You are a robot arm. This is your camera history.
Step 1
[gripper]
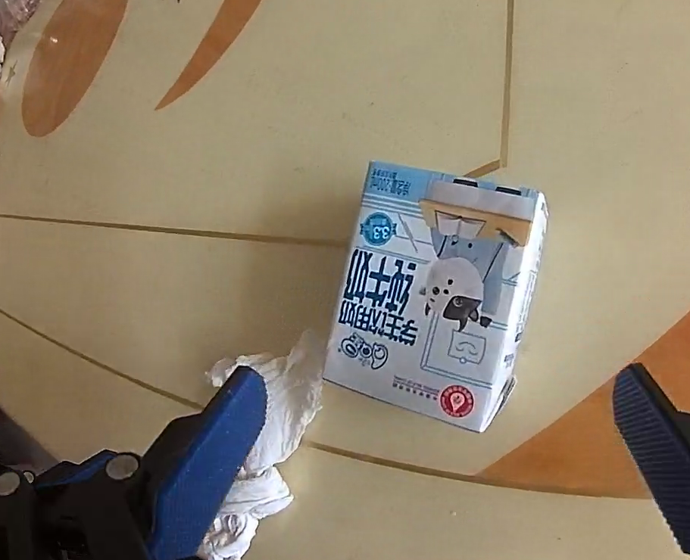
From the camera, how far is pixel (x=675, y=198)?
about 15.1cm
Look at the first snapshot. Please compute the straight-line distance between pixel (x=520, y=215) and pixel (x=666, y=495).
about 9.7cm
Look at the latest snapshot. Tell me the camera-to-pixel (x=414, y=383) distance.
about 15.6cm
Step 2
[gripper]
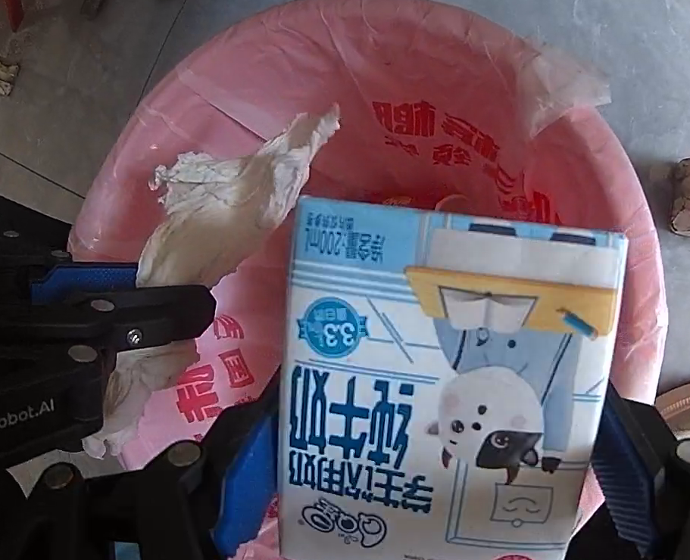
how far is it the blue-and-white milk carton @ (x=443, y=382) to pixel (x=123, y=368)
about 11.6cm
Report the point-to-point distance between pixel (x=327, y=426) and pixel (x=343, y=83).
about 17.8cm
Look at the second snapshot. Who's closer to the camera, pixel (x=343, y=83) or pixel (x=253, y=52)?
pixel (x=253, y=52)
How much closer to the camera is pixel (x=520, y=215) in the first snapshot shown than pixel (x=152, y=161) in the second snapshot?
7.3cm
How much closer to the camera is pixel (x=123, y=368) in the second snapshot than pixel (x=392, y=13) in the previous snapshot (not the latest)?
6.4cm
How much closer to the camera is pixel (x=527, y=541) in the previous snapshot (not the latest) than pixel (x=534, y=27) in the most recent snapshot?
20.7cm
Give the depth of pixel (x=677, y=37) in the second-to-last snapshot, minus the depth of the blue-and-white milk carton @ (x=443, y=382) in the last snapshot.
6.7cm
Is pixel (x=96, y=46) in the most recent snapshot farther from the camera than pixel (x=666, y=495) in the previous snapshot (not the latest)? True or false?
true
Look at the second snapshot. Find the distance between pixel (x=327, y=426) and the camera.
about 8.7cm
